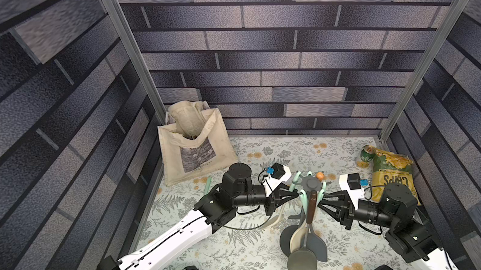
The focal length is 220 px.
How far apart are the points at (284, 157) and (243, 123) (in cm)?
29.4
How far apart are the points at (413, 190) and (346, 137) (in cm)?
43.1
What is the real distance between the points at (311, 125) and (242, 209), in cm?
60.1
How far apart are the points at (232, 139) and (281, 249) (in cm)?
63.7
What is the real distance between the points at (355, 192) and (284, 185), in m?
0.190
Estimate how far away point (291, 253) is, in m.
0.719
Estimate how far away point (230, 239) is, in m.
0.876
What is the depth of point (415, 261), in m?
0.487
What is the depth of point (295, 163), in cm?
112.3
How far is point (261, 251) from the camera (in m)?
0.847
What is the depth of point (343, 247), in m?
0.855
